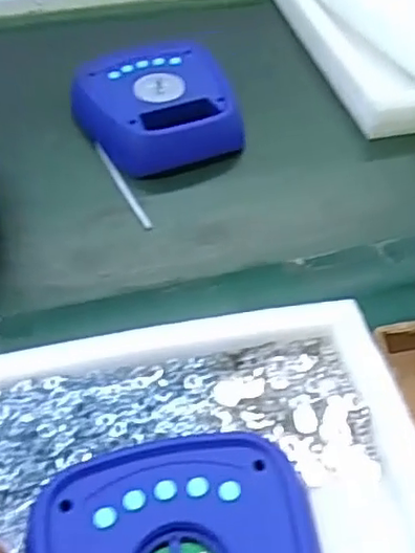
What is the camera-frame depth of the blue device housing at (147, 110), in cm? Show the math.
Opposite edges: (81, 130), (231, 85)
Physical size across the line of sight ≈ 16.7 cm
Size in pixels = √((231 - 81)² + (130 - 85)²) = 157 px
Focal length ≈ 670 px
Depth = focal length × physical size / size in pixels = 670 × 16.7 / 157 = 71.3 cm
